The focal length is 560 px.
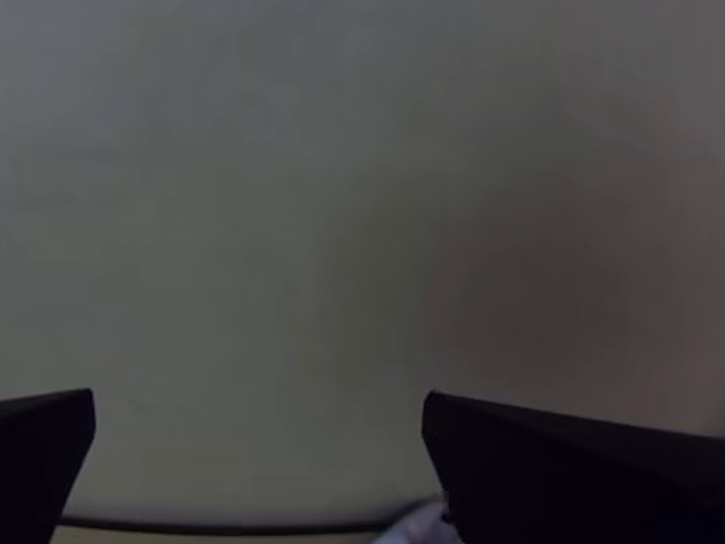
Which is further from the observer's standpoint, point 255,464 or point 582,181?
point 255,464

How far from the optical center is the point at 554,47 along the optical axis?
0.265 metres

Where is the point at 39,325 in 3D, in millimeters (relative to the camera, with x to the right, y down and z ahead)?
(-188, 33, 289)

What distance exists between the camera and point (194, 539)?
0.391 metres

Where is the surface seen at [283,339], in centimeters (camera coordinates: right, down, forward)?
(-4.7, 4.1, 33.1)

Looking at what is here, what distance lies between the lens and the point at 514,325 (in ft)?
1.193

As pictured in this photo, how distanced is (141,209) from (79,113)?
5.9 centimetres

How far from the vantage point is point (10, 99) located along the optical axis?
217 millimetres

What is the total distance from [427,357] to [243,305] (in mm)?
127

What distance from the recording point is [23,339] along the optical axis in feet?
0.959

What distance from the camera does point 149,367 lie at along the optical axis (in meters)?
0.322

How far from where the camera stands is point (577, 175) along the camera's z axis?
311 mm

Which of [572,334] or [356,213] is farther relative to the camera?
[572,334]

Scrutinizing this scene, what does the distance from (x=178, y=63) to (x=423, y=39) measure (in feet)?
0.380

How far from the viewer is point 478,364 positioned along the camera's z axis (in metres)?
0.378

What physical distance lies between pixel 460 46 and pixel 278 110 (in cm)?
9.5

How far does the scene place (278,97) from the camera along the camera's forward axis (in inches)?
9.87

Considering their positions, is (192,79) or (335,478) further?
(335,478)

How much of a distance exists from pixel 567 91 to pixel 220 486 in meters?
0.364

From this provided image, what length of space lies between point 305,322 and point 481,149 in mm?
141

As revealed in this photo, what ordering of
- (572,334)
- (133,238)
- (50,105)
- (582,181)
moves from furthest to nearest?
(572,334)
(582,181)
(133,238)
(50,105)

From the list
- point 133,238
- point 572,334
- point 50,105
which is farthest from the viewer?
point 572,334

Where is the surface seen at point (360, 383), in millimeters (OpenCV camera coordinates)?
(0, 73, 364)
